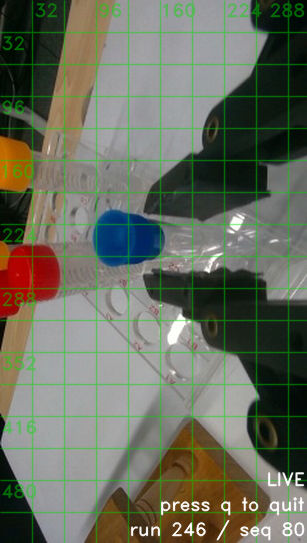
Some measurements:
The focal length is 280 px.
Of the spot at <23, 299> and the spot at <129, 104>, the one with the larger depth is the spot at <129, 104>.
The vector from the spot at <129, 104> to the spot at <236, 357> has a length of 8.2 in.
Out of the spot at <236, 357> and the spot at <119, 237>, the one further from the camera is the spot at <236, 357>.
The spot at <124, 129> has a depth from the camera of 9.0 in.
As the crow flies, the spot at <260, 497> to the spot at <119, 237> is 8.0 in.
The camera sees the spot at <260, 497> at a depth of 7.0 in.
